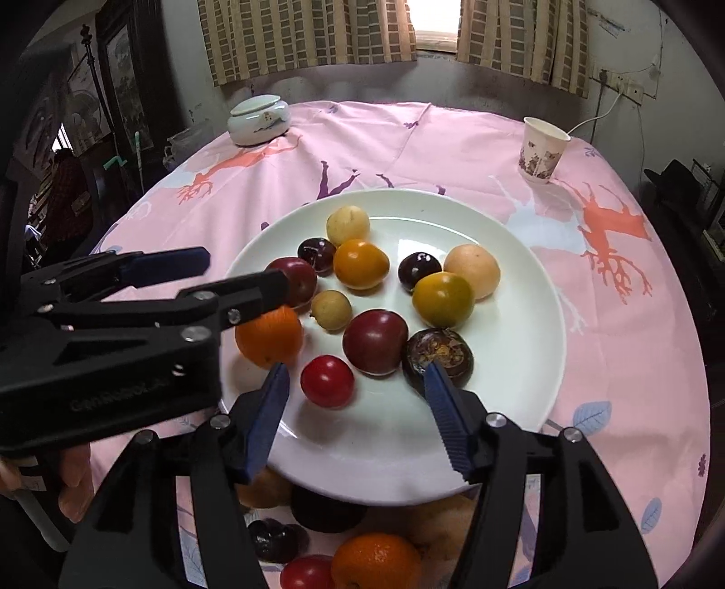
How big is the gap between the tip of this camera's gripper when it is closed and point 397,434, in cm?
5.7

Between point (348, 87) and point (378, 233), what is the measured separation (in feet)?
3.382

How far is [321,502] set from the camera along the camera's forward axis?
0.395ft

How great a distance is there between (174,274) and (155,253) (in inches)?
0.70

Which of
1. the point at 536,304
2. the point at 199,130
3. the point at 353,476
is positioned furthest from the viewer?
the point at 199,130

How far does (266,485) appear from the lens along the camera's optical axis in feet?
0.374

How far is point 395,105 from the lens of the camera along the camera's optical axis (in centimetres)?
52.6

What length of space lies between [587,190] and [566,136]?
89 mm

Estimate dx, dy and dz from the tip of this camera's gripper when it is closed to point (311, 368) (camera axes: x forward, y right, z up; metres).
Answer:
(0.027, -0.028, -0.005)

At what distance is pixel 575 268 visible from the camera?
0.215m

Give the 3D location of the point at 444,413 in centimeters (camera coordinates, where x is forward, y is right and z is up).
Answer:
(9.1, 3.1, -4.2)

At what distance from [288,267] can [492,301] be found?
157mm

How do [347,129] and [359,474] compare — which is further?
[347,129]

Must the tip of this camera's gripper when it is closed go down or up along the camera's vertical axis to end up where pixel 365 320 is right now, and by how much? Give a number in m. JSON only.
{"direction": "up", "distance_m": 0.022}

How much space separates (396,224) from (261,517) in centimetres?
26.2

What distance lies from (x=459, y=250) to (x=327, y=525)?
20.6 cm

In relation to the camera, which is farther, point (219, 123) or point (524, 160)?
point (219, 123)

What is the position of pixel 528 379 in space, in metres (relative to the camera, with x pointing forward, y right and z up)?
(0.153, 0.111, -0.054)

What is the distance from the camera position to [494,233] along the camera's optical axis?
0.220m

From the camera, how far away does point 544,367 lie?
0.486 ft

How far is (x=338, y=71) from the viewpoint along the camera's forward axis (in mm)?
857

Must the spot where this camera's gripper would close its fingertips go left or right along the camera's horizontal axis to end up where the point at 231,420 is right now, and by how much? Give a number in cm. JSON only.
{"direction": "left", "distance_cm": 4.1}

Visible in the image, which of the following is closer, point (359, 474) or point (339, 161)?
point (359, 474)

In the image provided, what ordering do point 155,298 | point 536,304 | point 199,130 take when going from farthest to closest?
point 199,130 > point 155,298 > point 536,304

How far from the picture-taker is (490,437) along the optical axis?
0.228 feet

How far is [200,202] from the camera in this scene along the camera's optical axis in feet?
1.161

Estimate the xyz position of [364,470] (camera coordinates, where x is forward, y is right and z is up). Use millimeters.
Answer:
(133, 3, -97)
